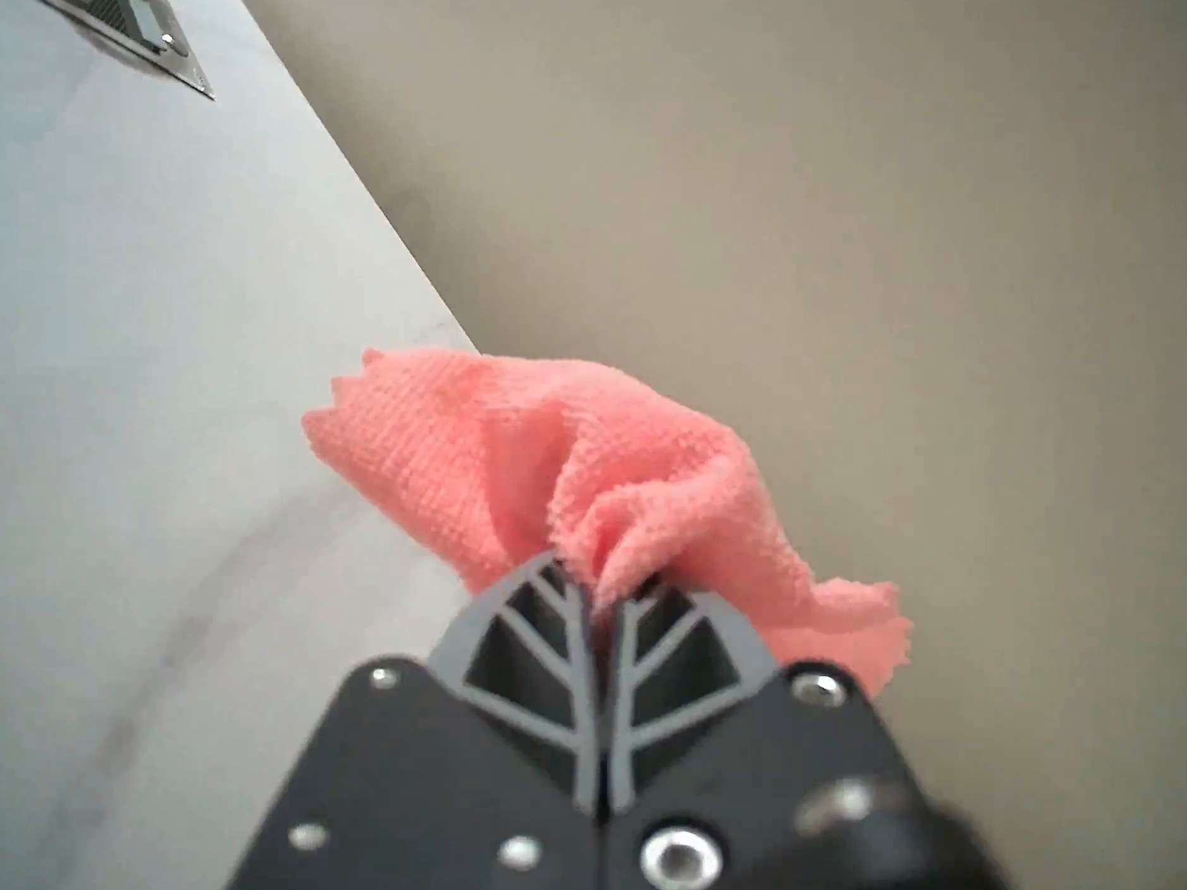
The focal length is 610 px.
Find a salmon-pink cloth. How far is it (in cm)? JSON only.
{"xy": [505, 461], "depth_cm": 11.9}
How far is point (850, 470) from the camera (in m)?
0.78
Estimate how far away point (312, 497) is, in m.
0.34
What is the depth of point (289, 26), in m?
1.11
